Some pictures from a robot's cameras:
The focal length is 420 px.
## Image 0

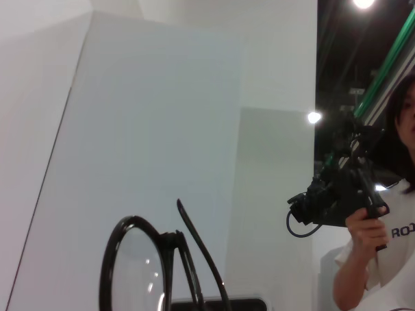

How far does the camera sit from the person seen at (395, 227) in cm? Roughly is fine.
111
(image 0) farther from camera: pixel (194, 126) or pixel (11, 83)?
pixel (194, 126)
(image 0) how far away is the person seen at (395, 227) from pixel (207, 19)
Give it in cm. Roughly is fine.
143
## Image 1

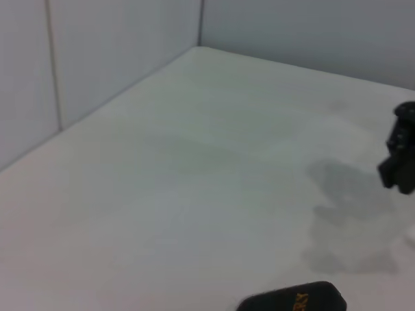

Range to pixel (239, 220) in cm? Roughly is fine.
35
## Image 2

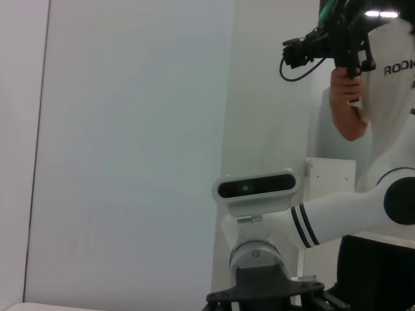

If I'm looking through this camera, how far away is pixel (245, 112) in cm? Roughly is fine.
177
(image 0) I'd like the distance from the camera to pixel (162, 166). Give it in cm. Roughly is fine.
87
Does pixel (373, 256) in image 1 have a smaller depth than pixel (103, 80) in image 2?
yep
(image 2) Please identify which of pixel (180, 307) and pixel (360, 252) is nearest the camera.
pixel (180, 307)
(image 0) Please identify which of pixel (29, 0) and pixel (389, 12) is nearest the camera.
pixel (29, 0)
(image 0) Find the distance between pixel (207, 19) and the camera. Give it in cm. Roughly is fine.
213
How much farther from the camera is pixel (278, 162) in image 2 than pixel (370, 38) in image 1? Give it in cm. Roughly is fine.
112
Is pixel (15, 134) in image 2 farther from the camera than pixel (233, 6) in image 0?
nope
